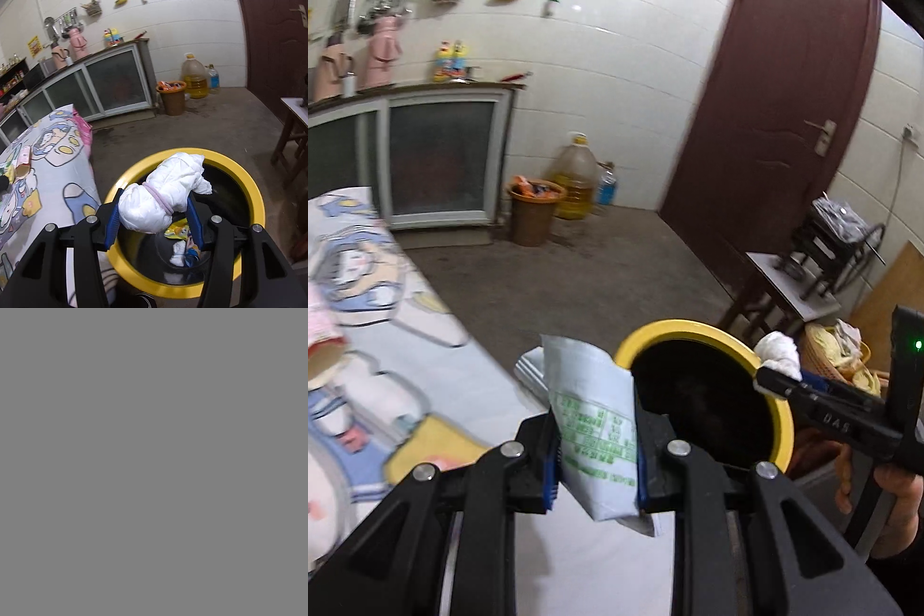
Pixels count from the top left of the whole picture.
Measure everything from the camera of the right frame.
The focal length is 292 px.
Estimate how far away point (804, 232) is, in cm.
73.4
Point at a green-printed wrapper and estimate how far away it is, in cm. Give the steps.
Position in the image: (594, 417)
Endpoints: (558, 429), (636, 422)
Size in pixels = √((636 − 558)² + (429 − 422)²) = 78 px
Actual size ≈ 2.4 cm
Distance = focal length × actual size ÷ size in pixels = 292 × 2.4 ÷ 78 = 9.0 cm
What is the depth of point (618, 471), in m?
0.077
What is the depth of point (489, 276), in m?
1.128
